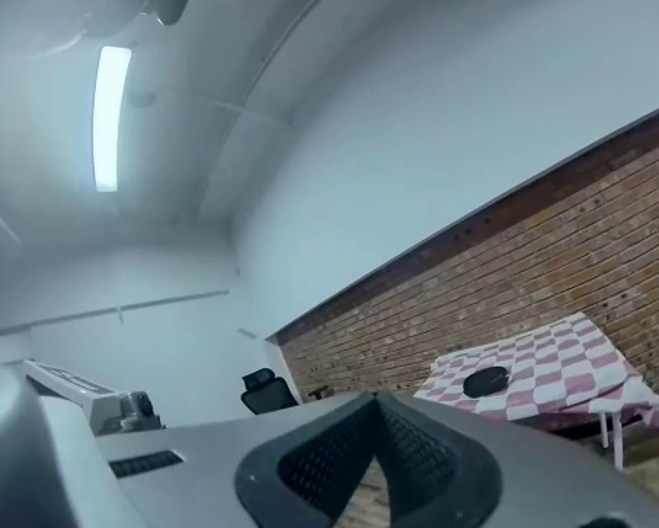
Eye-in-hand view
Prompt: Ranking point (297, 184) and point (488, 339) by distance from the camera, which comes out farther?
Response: I'd go with point (297, 184).

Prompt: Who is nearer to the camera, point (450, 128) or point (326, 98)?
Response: Should be point (450, 128).

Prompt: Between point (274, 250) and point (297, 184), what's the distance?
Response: The distance is about 0.70 meters.

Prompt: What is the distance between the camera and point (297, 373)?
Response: The camera is 2.39 meters from point (297, 373).

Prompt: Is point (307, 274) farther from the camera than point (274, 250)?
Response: No

